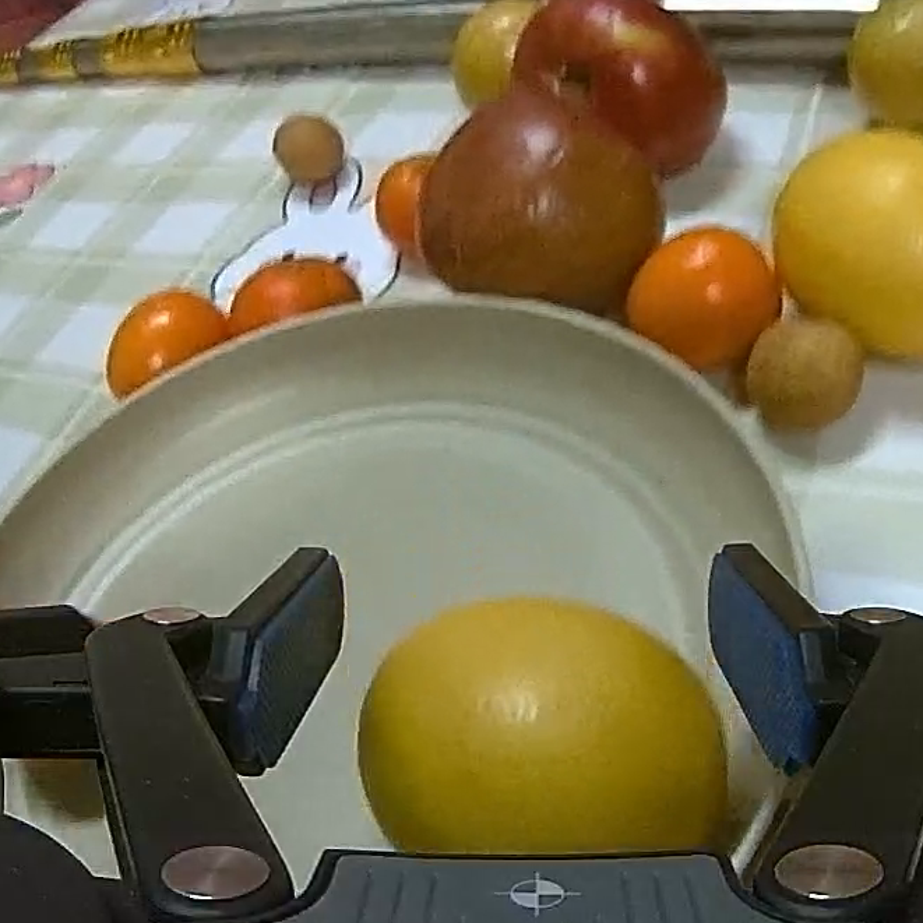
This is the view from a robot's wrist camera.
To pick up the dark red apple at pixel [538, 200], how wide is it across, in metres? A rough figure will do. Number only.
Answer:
0.06
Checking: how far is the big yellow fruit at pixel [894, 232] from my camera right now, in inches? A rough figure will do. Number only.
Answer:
9
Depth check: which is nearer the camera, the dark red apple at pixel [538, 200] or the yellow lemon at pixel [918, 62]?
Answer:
dark red apple
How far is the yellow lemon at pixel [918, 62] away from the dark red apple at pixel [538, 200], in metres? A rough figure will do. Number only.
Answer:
0.14
